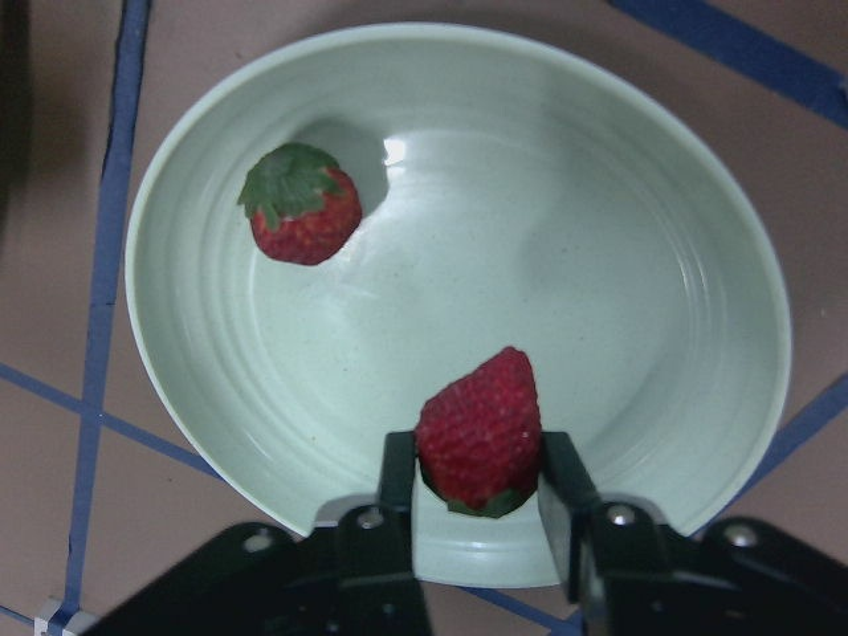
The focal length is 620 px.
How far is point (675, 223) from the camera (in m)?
0.158
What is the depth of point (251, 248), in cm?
19.6
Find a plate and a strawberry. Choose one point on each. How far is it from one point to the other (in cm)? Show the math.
Plate: pixel (551, 219), depth ≈ 17.1 cm
Strawberry: pixel (298, 199), depth ≈ 15.9 cm
Offset across the image ≈ 6.7 cm
Depth offset = 17.1 - 15.9 = 1.2 cm
Total distance = sqrt(offset across the image^2 + depth offset^2) = sqrt(6.7^2 + 1.2^2) = 6.8 cm
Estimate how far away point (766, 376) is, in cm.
16.6
